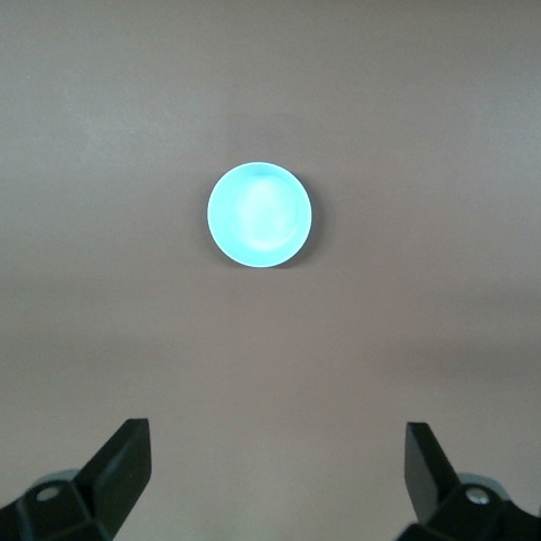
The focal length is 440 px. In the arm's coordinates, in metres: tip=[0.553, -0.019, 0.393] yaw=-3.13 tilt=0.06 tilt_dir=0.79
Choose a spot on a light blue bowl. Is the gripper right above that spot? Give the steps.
Light blue bowl: at (258, 207)
Going straight down, the gripper lands at: (312, 270)
Error right in the image ≈ -0.066 m
Error up in the image ≈ 0.079 m
Image right, in the arm's axes = (cos(yaw), sin(yaw)) = (cos(-3.13), sin(-3.13)) = (-1.000, -0.012)
Image up, in the arm's axes = (-sin(yaw), cos(yaw)) = (0.012, -1.000)
Move = error right × image right + error up × image up = -0.066 × (-1.000, -0.012) + 0.079 × (0.012, -1.000) = (0.067, -0.078) m
New position = tip + move = (0.553, -0.019) + (0.067, -0.078) = (0.620, -0.097) m
Length of the move = √(0.067² + (-0.078)²) = 0.103 m
Lined up (within 0.02 m)? 0.103 ≥ 0.02, so no
